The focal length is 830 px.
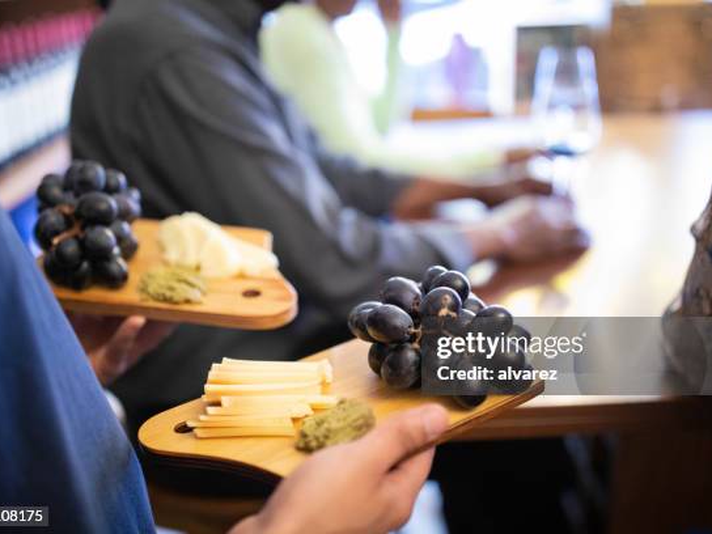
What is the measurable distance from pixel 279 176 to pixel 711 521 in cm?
72

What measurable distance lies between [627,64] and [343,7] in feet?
2.85

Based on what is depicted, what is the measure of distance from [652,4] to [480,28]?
0.93 m

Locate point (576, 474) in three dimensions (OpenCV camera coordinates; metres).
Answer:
(0.40, 0.38, 1.53)

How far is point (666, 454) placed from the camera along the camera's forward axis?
1.06 meters

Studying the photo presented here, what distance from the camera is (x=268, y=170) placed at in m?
1.14

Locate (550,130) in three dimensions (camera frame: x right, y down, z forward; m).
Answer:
(0.38, -0.27, 1.65)

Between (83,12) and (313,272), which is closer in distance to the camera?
(313,272)

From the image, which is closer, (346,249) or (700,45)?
(346,249)

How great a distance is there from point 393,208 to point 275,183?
23.3 inches

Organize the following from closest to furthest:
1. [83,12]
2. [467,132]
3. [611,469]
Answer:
[611,469] → [467,132] → [83,12]

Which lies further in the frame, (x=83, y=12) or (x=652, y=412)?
(x=83, y=12)

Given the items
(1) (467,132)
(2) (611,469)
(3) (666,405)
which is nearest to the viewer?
(3) (666,405)

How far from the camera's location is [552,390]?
0.67m

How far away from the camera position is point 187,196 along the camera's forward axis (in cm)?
112

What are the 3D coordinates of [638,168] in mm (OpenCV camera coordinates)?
(585, -205, 1730)

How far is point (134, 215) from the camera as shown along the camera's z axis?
858 mm

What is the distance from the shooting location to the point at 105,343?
3.00 ft

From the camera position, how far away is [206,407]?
58 cm

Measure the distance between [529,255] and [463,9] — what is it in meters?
2.11

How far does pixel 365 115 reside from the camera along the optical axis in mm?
2078

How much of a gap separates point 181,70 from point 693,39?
1671mm

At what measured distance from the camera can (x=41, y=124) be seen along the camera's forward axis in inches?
84.5
